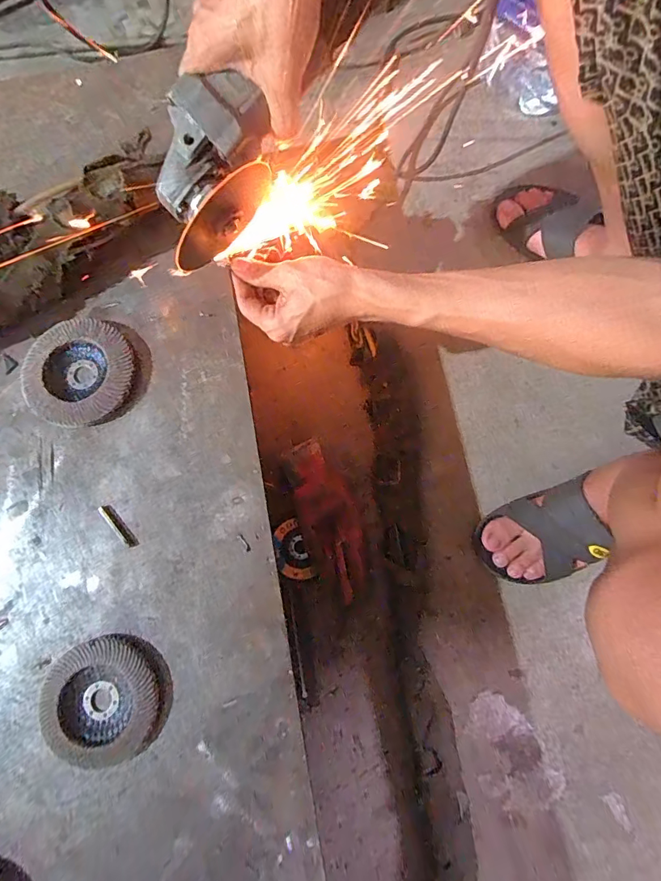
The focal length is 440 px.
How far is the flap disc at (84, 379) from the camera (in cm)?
39.1
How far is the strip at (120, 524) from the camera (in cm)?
37.3
